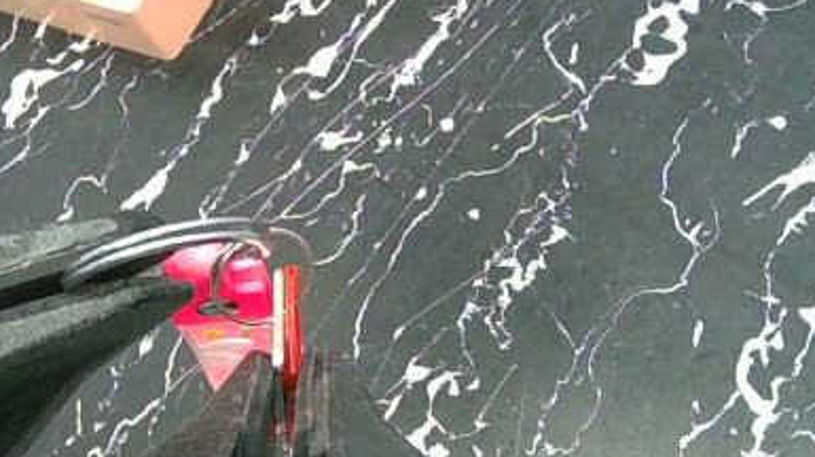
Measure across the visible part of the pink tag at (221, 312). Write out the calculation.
True size ≈ 1.7 cm
Opposite edges: (175, 324), (272, 300)
Size in pixels = √((272 - 175)² + (324 - 300)²) = 100 px
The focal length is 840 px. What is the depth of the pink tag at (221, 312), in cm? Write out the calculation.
Distance from the camera = focal length × true size / size in pixels = 840 × 1.7 / 100 = 14.3 cm
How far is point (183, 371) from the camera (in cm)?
37.7
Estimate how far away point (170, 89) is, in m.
0.449
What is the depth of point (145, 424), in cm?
37.3
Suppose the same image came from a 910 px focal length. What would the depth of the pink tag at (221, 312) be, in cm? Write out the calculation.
Distance from the camera = focal length × true size / size in pixels = 910 × 1.7 / 100 = 15.5 cm
